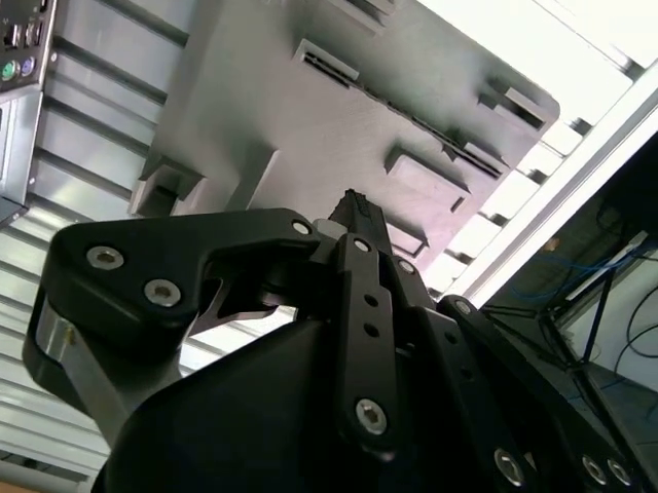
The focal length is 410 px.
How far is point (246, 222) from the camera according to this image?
0.108 metres

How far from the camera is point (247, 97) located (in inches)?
9.90

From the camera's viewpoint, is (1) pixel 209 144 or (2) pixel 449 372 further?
(1) pixel 209 144

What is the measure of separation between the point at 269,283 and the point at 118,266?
0.044 meters

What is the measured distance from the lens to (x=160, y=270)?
0.080 metres

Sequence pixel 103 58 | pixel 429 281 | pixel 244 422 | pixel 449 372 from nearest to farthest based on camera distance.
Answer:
pixel 244 422, pixel 449 372, pixel 103 58, pixel 429 281

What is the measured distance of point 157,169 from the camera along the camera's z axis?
0.261m

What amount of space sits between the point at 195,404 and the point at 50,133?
0.288 metres

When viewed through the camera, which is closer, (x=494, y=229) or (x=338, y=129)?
(x=338, y=129)

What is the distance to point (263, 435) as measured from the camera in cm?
6.3

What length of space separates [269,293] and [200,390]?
0.049 metres

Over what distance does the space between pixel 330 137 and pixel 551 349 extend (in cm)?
120.0

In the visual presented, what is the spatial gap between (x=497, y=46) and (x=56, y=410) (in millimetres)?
527

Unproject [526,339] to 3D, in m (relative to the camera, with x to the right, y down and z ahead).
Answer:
(0.587, 0.284, 1.193)

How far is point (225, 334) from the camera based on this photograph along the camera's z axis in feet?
1.210

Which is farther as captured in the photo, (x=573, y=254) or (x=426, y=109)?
(x=573, y=254)

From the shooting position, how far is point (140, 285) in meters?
0.074

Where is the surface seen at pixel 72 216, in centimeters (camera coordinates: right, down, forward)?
(-19.6, -2.1, 31.0)

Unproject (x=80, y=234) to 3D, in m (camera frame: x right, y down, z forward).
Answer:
(-0.048, -0.002, 0.078)

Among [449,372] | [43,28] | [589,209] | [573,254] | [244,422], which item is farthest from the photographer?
[573,254]

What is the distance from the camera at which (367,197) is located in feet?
0.929

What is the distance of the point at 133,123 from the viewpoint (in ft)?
0.883

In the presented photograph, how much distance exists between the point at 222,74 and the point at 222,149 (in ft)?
0.156
